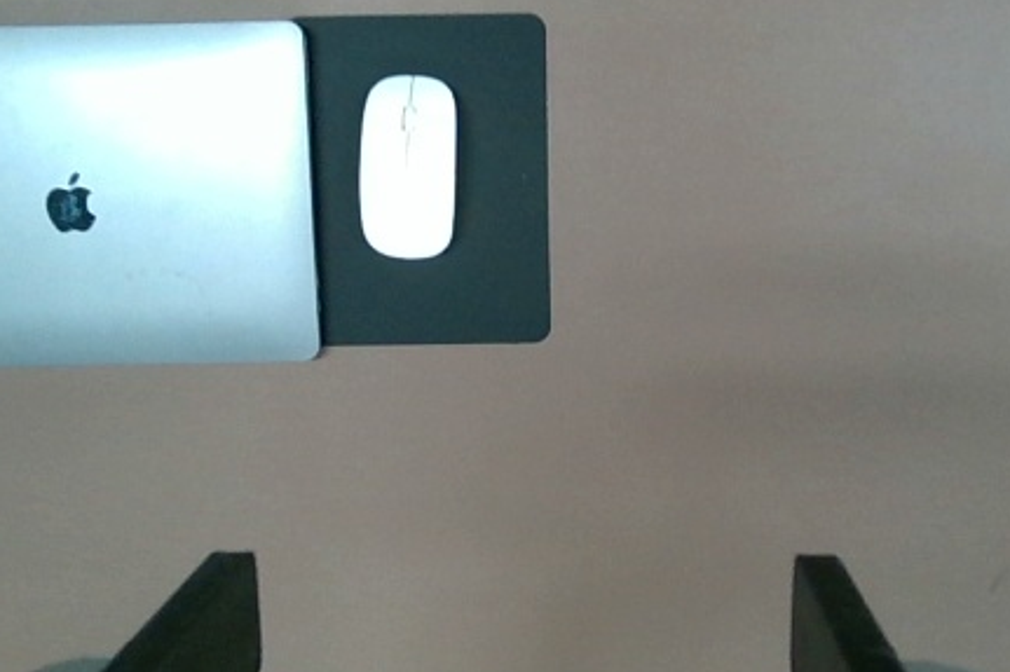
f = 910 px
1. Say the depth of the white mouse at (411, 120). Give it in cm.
Depth: 55.7 centimeters.
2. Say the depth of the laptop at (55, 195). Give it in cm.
Depth: 56.1 centimeters.
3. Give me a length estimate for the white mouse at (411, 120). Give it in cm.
It measures roughly 11.3 centimeters.
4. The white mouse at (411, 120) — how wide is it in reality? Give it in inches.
Maybe 2.3 inches.
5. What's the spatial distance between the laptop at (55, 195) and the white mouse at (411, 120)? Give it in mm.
227 millimeters or so.
